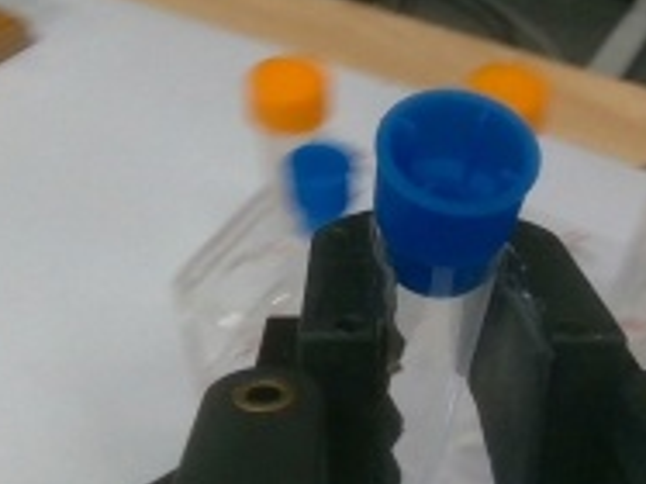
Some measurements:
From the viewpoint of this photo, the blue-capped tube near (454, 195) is 2.8 inches away.
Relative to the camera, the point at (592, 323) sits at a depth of 3.0 inches.
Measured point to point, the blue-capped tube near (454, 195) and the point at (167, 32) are 15.5 inches apart.
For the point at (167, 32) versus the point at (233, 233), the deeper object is the point at (167, 32).
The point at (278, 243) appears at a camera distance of 8.5 inches.
